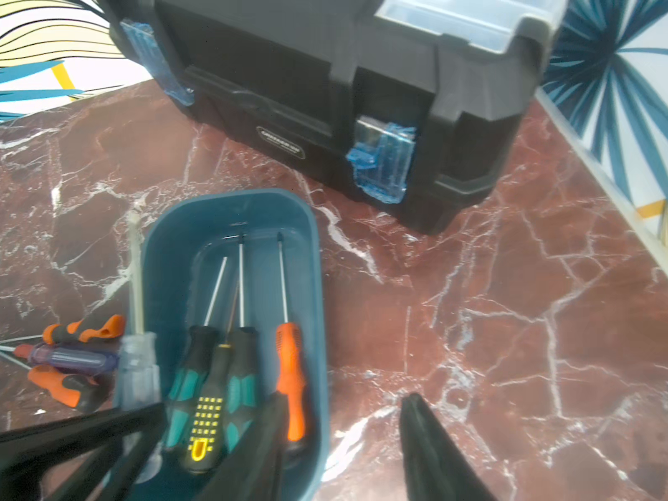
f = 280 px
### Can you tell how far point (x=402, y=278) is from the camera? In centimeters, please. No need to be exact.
Estimated at 30 centimeters.

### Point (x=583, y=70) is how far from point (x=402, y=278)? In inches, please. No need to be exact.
Best guess: 14 inches.

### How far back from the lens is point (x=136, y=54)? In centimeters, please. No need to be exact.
Estimated at 30 centimeters.

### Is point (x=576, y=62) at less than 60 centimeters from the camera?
yes

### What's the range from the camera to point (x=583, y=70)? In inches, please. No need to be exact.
Maybe 14 inches.

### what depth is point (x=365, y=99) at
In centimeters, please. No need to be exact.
Approximately 19 centimeters.

